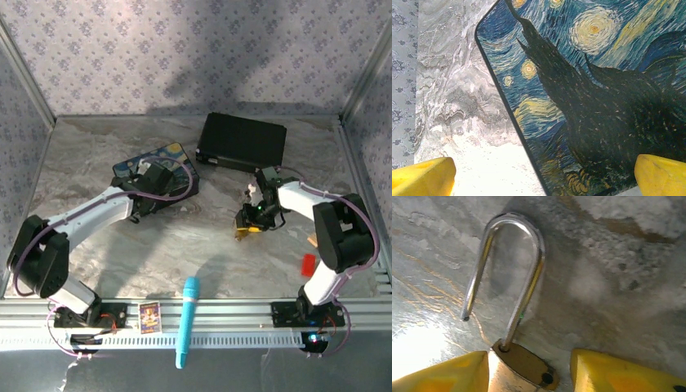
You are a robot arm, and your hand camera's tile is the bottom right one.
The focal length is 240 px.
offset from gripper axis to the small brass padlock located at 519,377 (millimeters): left by 5; down by 4
